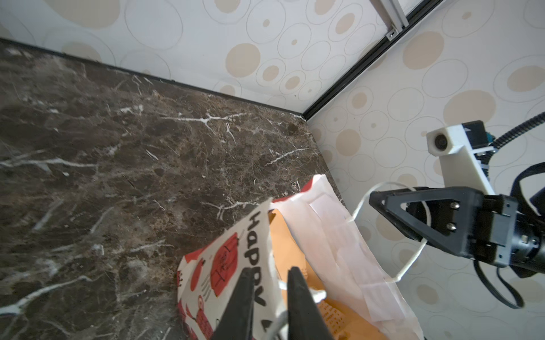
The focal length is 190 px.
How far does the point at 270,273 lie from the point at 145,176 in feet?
1.01

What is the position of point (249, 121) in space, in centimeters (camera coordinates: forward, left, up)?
(60.2, 6.6, 14.4)

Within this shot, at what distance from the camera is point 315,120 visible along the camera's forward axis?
2.966ft

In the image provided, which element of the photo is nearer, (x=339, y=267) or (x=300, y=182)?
(x=339, y=267)

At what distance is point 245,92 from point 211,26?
0.23m

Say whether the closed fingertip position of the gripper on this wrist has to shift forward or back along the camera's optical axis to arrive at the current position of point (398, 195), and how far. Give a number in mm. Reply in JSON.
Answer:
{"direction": "forward", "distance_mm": 118}

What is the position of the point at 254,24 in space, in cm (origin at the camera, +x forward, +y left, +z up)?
(47.0, 3.8, 33.7)

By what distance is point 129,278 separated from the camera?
27.1 cm

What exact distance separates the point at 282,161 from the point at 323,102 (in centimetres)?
39.8

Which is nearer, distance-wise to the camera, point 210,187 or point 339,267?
point 339,267

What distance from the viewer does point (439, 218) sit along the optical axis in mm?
210

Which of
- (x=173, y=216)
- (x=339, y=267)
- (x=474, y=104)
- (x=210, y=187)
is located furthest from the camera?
(x=474, y=104)

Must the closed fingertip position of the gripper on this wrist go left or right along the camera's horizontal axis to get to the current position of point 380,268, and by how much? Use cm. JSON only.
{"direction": "right", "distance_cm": 14.0}

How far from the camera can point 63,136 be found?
295mm

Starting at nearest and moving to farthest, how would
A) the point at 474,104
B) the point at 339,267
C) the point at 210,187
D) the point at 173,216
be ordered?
1. the point at 339,267
2. the point at 173,216
3. the point at 210,187
4. the point at 474,104

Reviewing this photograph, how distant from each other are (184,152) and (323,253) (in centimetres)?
33.2

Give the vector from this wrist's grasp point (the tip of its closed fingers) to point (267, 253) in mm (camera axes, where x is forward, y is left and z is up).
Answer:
(56, 2, -10)

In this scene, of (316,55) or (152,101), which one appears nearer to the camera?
(152,101)

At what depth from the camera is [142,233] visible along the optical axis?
305mm

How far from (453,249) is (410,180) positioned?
1.815 ft

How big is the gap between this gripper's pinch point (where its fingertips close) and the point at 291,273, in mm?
14

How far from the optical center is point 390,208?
212mm

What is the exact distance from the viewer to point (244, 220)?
0.20 meters

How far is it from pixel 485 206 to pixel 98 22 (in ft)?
2.08

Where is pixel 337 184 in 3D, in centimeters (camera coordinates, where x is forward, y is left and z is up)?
(83.8, -29.8, -6.0)

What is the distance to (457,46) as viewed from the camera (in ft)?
1.84

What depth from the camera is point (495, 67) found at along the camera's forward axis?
51.1cm
